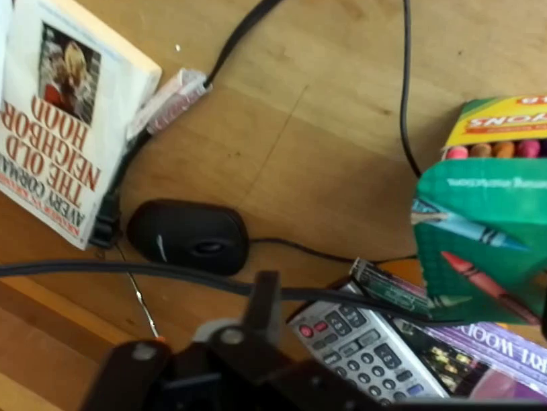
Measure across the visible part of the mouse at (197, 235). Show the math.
Physical span: about 9.9 cm
Endpoints: (128, 221), (249, 246)
Apparent span = sqrt((249 - 128)^2 + (246 - 221)^2) = 124 px
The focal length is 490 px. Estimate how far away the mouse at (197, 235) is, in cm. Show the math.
Depth = focal length * physical span / apparent span = 490 * 9.9 / 124 = 39.1 cm
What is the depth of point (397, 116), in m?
0.292
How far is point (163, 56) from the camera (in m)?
0.331
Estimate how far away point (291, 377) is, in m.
0.093
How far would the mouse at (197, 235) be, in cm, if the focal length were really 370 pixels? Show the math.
Depth = focal length * physical span / apparent span = 370 * 9.9 / 124 = 29.5 cm
